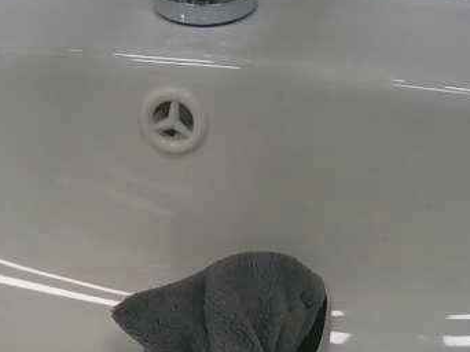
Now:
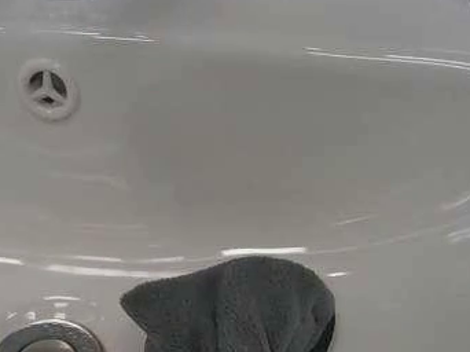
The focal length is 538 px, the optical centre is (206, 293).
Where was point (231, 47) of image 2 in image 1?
[383, 85]
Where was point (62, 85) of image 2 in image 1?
[189, 117]
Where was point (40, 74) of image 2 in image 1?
[167, 105]
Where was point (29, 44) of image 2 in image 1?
[158, 72]
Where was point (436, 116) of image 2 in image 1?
out of view
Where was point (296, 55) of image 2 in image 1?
[457, 97]
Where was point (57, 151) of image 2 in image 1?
[171, 187]
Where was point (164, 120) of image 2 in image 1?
[297, 160]
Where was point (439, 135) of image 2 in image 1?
out of view
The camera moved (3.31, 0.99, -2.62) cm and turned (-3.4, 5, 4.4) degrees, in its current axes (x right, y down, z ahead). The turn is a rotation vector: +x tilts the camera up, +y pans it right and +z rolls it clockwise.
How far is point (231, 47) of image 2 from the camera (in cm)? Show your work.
Same point in image 1: (383, 85)
Lens distortion: small
With the camera's turn undone = (383, 85) rotated by (3.4, -5, -4.4) degrees = (319, 41)
Parallax in x = 319 - 231 = 88 px
Pixels from centre = 319 - 206 = 113 px
Depth = (focal length * move right - pixels from centre * move ahead) / parallax = (538 * 3.31 - 113 * (-2.62)) / 88 = (1780.78 - (-296.06)) / 88 = 2076.84 / 88 = 23.6 cm
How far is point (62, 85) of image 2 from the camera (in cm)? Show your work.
Same point in image 1: (189, 117)
Lens distortion: small
With the camera's turn undone = (189, 117) rotated by (3.4, -5, -4.4) degrees = (126, 83)
Parallax in x = 126 - 62 = 64 px
Pixels from centre = 126 - 206 = -80 px
Depth = (focal length * move right - pixels from centre * move ahead) / parallax = (538 * 3.31 - (-80) * (-2.62)) / 64 = (1780.78 - 209.6) / 64 = 1571.18 / 64 = 24.5 cm
